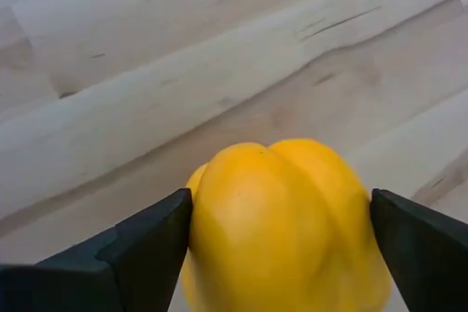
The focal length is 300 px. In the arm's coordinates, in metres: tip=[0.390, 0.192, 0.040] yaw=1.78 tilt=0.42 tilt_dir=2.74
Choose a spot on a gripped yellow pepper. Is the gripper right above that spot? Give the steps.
Gripped yellow pepper: pixel (284, 255)
Spot straight below the gripper: (282, 201)
Error right in the image ≈ -0.008 m
Error up in the image ≈ -0.013 m
Image right, in the arm's axes = (cos(yaw), sin(yaw)) = (cos(1.78), sin(1.78)) = (-0.208, 0.978)
Image up, in the arm's axes = (-sin(yaw), cos(yaw)) = (-0.978, -0.208)
Move = error right * image right + error up * image up = -0.008 * (-0.208, 0.978) + (-0.013) * (-0.978, -0.208) = (0.014, -0.005) m
Target = tip + move = (0.390, 0.192) + (0.014, -0.005) = (0.404, 0.187) m
Distance to move = sqrt(0.014^2 + (-0.005)^2) = 0.015 m
Lined up (within 0.02 m)? 0.015 < 0.02, so yes
